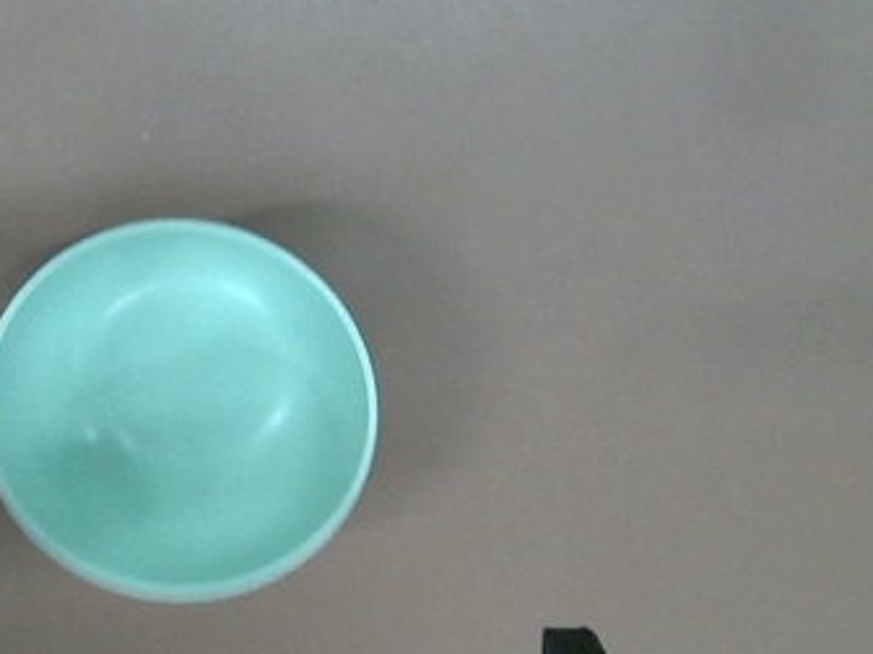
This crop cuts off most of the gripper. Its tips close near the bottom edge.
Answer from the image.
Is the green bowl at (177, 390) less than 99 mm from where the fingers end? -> No.
